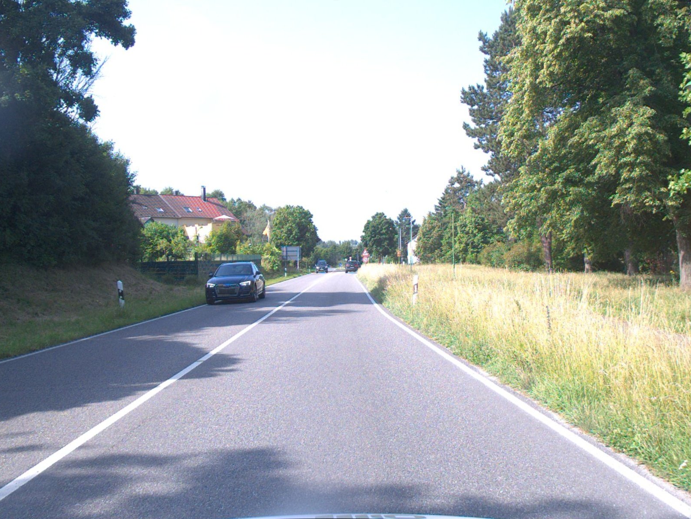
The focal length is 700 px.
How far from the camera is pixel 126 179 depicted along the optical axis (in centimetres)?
3512

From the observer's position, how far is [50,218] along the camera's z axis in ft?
84.0

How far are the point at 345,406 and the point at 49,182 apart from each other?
1972 centimetres

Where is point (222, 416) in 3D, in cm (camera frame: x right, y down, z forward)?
(-122, 148, 689)

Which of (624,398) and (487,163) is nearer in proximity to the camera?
(624,398)

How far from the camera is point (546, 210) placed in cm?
3488

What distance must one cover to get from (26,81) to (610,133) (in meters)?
20.1

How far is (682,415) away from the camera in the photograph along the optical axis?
18.9 ft

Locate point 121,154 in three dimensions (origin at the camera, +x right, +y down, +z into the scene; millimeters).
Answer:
(-11072, -4925, 34188)

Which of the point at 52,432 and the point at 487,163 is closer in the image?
the point at 52,432

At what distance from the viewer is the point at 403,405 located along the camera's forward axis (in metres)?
7.29

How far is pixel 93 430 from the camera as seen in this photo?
613 centimetres

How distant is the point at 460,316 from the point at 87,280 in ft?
61.6

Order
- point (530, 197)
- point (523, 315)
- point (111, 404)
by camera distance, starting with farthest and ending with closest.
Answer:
point (530, 197)
point (523, 315)
point (111, 404)

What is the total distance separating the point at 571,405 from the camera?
7112 mm

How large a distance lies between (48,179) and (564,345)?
20.1 meters

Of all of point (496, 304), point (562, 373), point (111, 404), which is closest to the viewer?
point (111, 404)

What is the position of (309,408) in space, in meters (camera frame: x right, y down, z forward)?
(-0.37, 1.46, 7.21)

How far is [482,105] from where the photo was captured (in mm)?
54634

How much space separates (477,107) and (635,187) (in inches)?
1187

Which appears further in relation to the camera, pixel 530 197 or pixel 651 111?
pixel 530 197

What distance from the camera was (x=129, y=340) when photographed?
45.3ft

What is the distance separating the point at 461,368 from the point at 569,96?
22.9 m
